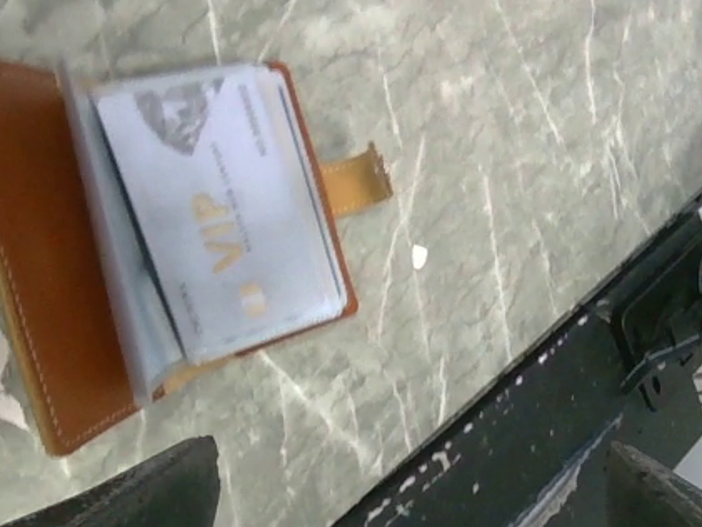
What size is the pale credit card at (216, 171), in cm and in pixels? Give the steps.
True span: about 9.5 cm
Edges: (181, 72), (275, 338)
Span in the image = sqrt((275 - 181)^2 + (338 - 72)^2) = 282 px
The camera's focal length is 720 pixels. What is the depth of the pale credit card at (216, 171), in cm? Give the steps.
Depth = focal length * true span / span in the image = 720 * 9.5 / 282 = 24.3 cm
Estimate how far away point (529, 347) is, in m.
0.39
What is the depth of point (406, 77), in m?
0.32
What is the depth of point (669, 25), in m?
0.45
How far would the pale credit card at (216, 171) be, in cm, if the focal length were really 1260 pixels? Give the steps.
Depth = focal length * true span / span in the image = 1260 * 9.5 / 282 = 42.4 cm
